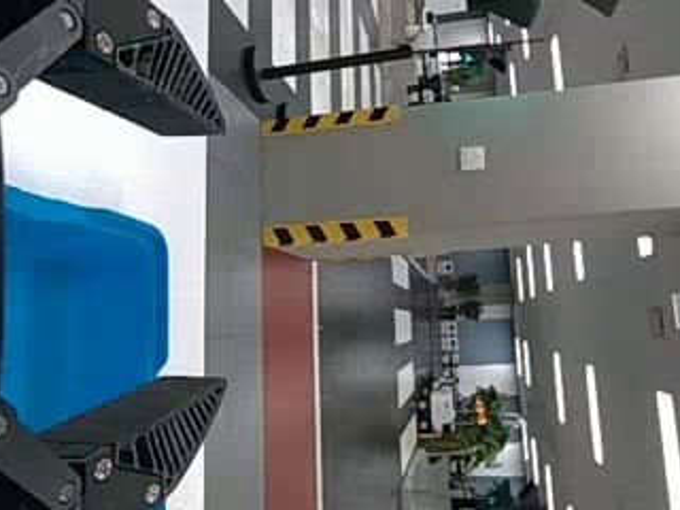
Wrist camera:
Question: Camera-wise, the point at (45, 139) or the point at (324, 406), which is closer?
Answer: the point at (45, 139)

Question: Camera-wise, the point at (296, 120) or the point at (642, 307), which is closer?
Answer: the point at (296, 120)

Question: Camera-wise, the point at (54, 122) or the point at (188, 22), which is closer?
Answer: the point at (54, 122)

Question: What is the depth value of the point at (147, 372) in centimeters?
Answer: 40.4 cm

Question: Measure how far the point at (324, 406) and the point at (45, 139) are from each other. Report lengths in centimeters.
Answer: 339.6 cm

